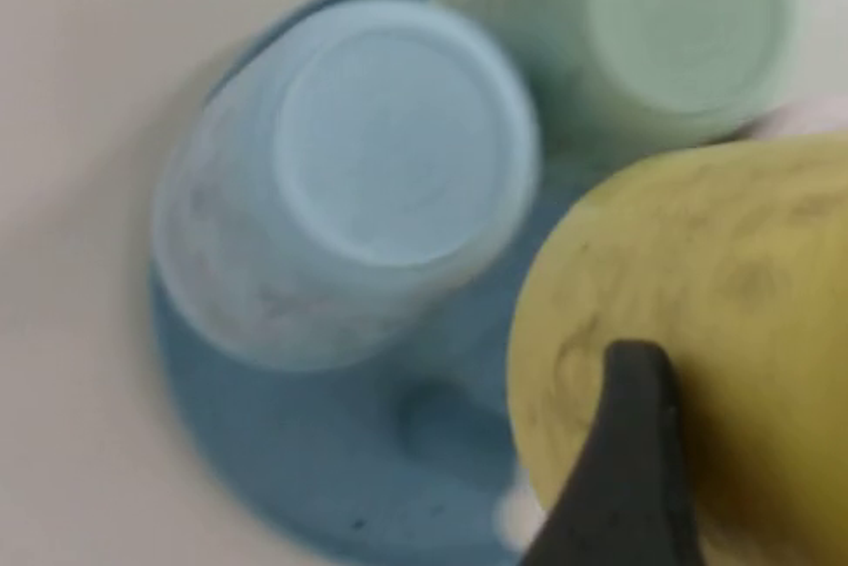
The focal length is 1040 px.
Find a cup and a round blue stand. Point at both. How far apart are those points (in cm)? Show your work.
Cup: pixel (345, 183), depth: about 18.5 cm
Round blue stand: pixel (380, 460), depth: about 32.4 cm
Gap across the image: about 9.1 cm
Depth gap = 32.4 - 18.5 = 13.9 cm
Distance = sqrt(gap across the image^2 + depth gap^2) = sqrt(9.1^2 + 13.9^2) = 16.6 cm
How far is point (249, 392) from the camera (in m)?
0.314
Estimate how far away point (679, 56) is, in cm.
21.1
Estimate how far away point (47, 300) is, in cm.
30.4
